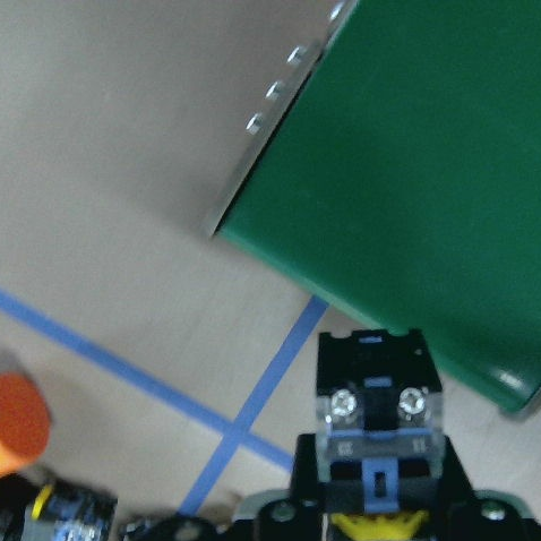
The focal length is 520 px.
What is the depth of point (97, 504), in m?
0.284
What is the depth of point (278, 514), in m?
0.111
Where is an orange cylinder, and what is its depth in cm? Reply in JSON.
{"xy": [11, 421], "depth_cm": 25.2}
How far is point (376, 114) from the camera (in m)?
0.196
